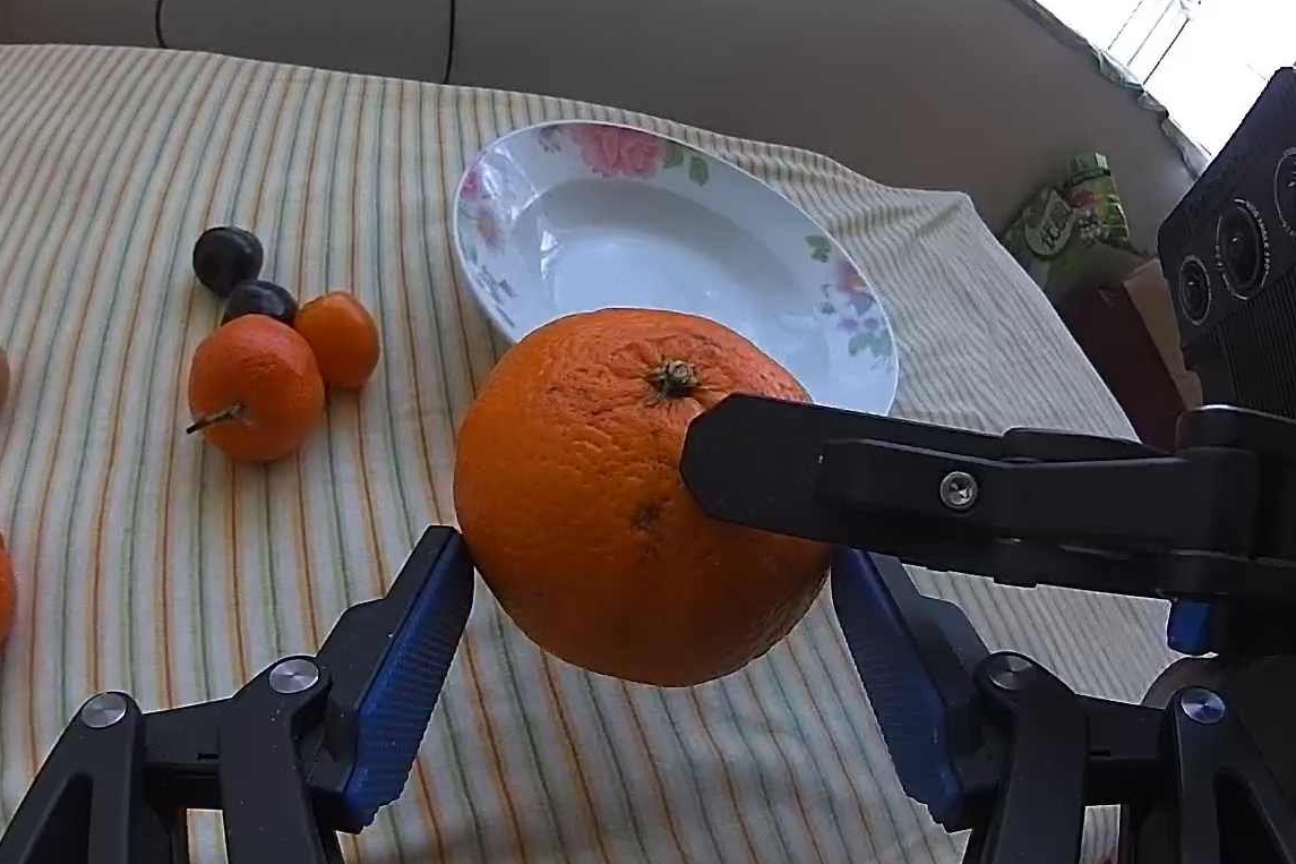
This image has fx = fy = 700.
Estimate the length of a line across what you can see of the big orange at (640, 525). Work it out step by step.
Real size ≈ 6.0 cm
Opposite edges: (612, 310), (662, 685)
Size in the image = √((662 - 612)² + (685 - 310)²) = 378 px
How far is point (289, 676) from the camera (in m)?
0.068
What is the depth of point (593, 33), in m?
0.515
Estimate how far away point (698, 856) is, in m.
0.130
